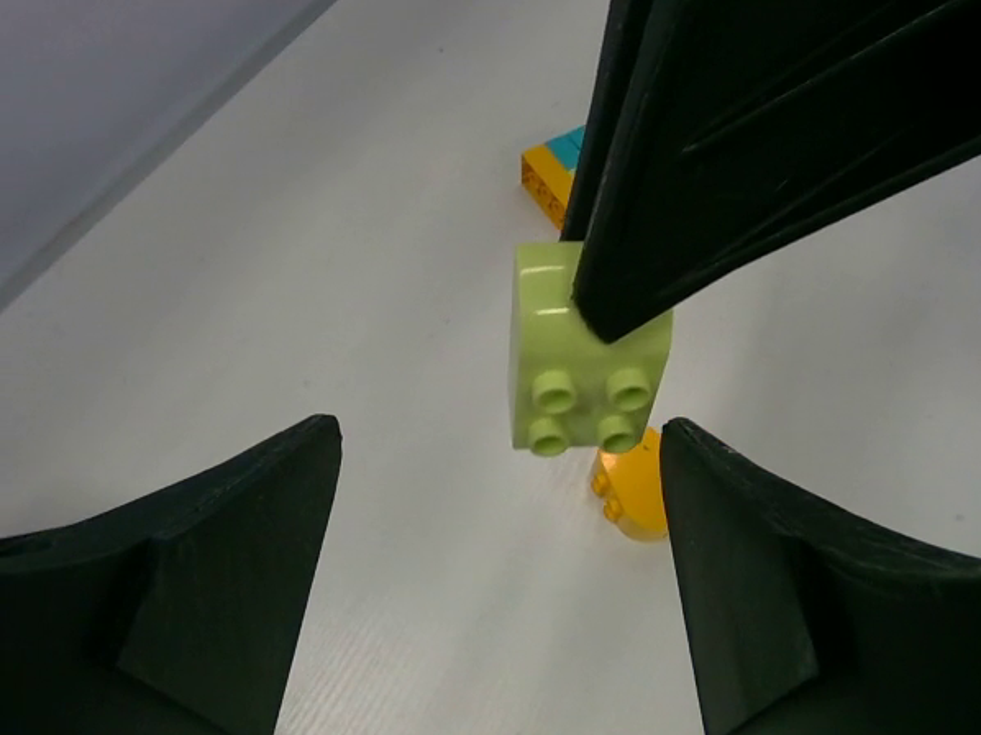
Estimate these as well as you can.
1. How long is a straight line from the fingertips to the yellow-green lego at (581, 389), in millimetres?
27
